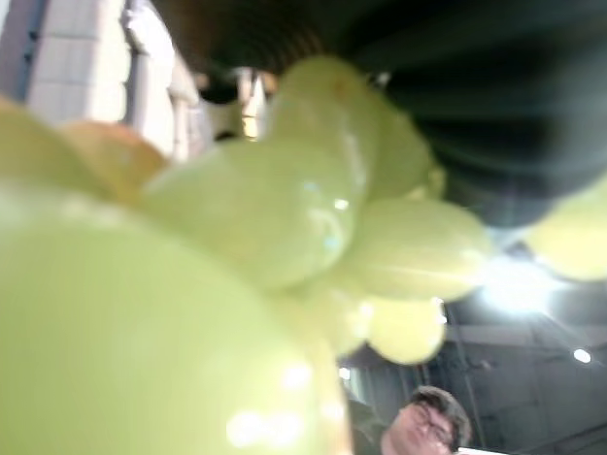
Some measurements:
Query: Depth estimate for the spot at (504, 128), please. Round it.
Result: It's 0.04 m away.
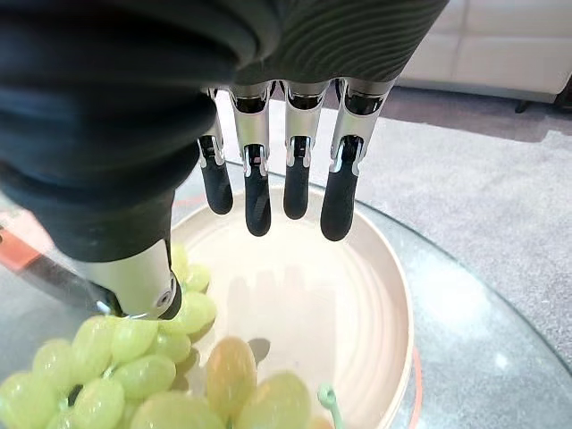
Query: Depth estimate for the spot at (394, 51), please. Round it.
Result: It's 0.08 m away.
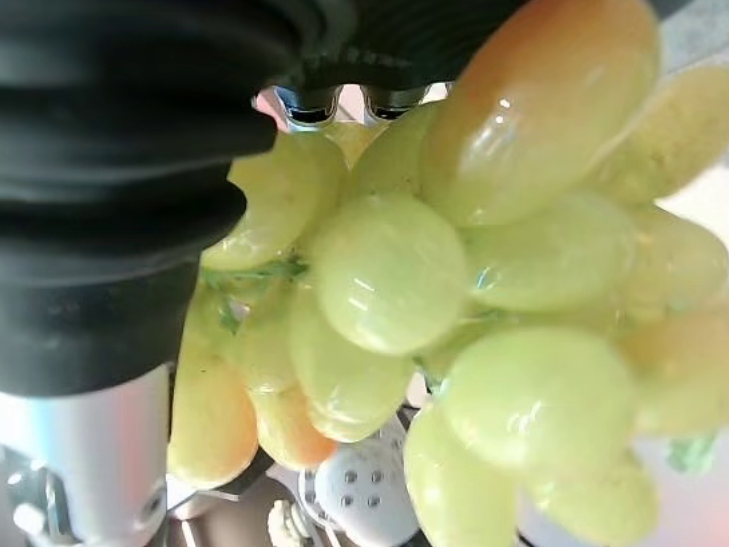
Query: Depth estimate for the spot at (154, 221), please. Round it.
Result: It's 0.05 m away.
